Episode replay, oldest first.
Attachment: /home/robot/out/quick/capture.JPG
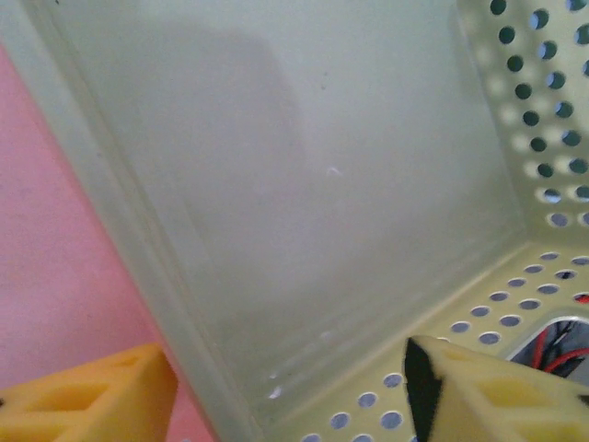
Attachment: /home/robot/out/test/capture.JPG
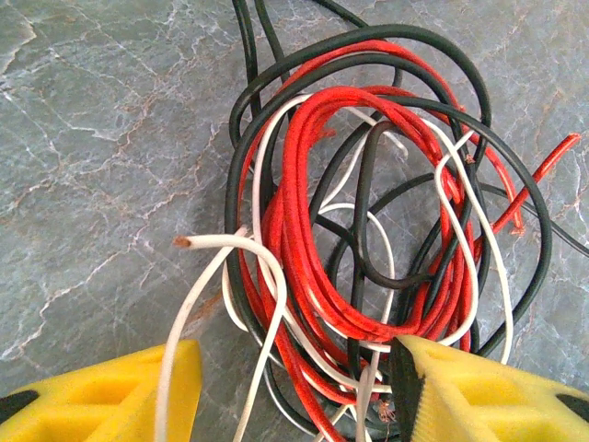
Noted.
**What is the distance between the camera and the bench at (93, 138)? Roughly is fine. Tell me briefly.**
Somewhere near 104 mm.

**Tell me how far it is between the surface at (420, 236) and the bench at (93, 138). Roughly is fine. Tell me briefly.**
Close to 123 mm.

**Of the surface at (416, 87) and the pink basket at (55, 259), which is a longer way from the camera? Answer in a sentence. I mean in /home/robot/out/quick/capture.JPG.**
It's the surface at (416, 87).

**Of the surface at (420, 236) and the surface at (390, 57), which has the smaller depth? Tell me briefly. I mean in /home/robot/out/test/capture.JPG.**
The surface at (390, 57), by the look of it.

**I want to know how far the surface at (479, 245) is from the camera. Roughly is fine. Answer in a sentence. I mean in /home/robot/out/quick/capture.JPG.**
It's about 194 mm away.

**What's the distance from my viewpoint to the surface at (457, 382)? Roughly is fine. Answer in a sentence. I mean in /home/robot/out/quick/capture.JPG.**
It's roughly 67 mm from the lens.

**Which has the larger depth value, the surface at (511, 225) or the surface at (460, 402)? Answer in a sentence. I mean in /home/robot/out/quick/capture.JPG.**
The surface at (511, 225) is deeper.

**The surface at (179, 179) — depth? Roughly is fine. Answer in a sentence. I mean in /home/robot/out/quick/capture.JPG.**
That's 132 mm.

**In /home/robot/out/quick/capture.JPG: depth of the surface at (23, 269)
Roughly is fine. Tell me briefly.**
Around 128 mm.

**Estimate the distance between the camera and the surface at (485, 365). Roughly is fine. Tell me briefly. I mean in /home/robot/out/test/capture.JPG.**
73 mm, roughly.

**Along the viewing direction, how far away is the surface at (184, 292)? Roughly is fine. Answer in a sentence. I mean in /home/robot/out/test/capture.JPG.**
Its depth is about 105 mm.

